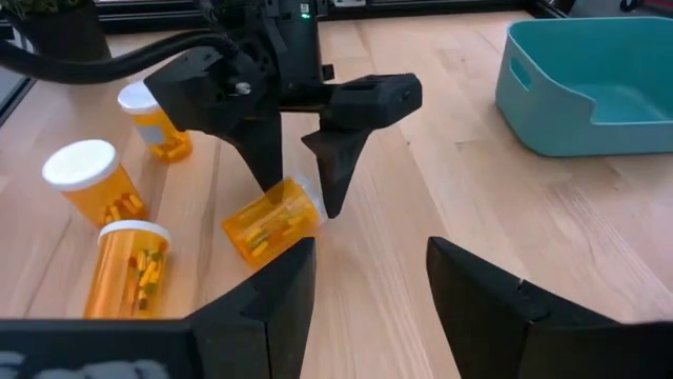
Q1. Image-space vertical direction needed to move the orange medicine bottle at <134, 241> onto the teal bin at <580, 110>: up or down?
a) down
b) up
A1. b

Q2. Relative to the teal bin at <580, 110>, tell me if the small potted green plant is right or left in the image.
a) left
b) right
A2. a

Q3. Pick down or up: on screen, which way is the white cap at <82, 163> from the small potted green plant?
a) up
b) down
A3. b

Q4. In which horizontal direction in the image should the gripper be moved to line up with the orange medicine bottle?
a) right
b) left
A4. b

